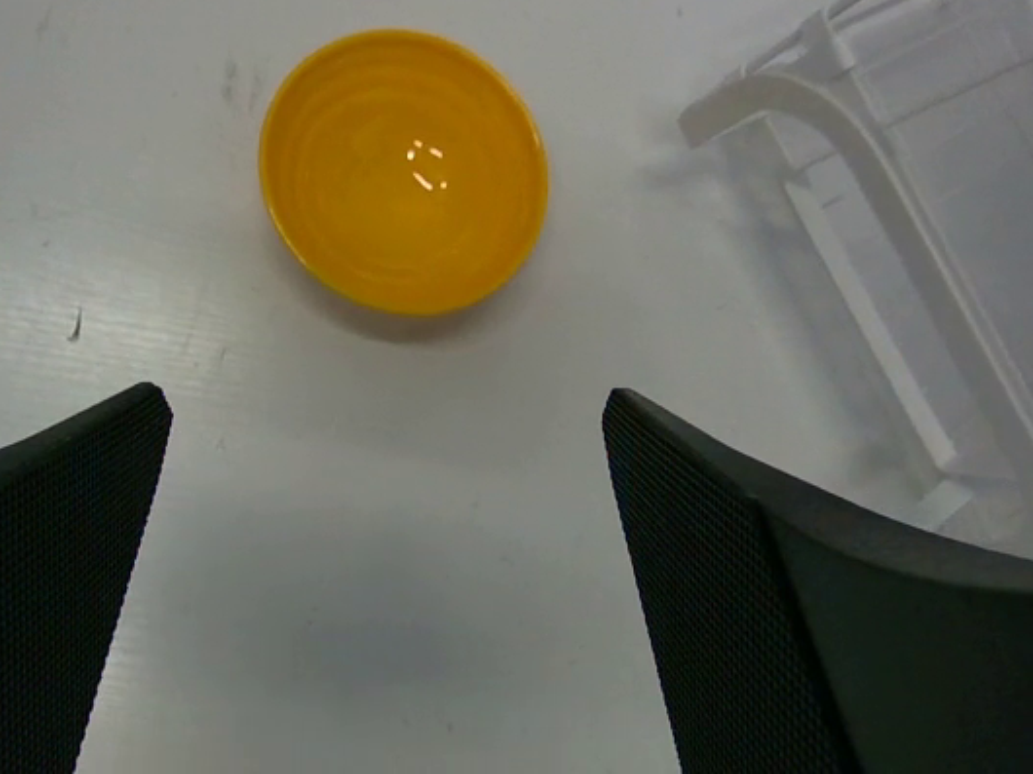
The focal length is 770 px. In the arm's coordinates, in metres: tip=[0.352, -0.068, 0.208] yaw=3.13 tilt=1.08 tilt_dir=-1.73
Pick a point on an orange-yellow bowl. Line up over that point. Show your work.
Orange-yellow bowl: at (404, 174)
Where the gripper would land: (281, 427)
Gap right in the image ≈ 0.049 m
Gap up in the image ≈ 0.116 m
Image right, in the arm's axes = (cos(yaw), sin(yaw)) = (cos(3.13), sin(3.13)) = (-1.000, 0.012)
Image up, in the arm's axes = (-sin(yaw), cos(yaw)) = (-0.012, -1.000)
Move = gap right × image right + gap up × image up = 0.049 × (-1.000, 0.012) + 0.116 × (-0.012, -1.000) = (-0.050, -0.115) m
New position = tip + move = (0.352, -0.068) + (-0.050, -0.115) = (0.302, -0.183) m
Distance to move = √((-0.050)² + (-0.115)²) = 0.125 m
Lined up already (within 0.02 m)? 0.125 ≥ 0.02, so no
